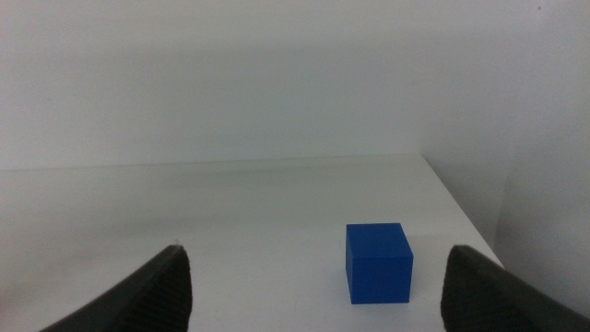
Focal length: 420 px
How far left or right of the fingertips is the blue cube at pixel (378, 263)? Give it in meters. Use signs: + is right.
+0.062
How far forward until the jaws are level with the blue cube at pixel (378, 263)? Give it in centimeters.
19.4
